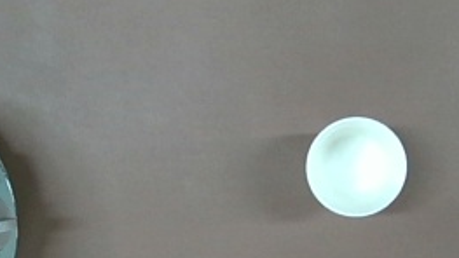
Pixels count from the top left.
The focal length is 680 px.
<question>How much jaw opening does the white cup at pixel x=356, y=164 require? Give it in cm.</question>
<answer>8.0</answer>
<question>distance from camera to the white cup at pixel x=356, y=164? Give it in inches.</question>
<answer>22.1</answer>
